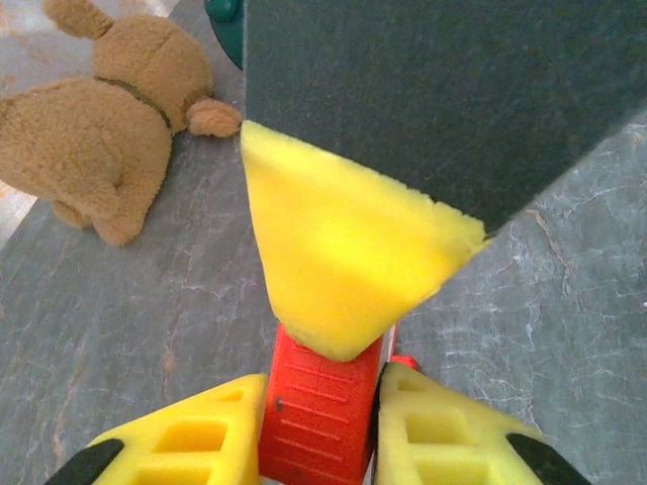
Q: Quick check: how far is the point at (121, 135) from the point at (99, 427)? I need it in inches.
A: around 9.6 in
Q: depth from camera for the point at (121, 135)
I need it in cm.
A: around 35.3 cm
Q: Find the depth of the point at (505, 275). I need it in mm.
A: around 236 mm
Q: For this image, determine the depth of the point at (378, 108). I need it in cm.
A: around 4.9 cm
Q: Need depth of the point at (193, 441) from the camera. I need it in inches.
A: around 2.8 in
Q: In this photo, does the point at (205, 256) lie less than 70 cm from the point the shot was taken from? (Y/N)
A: Y
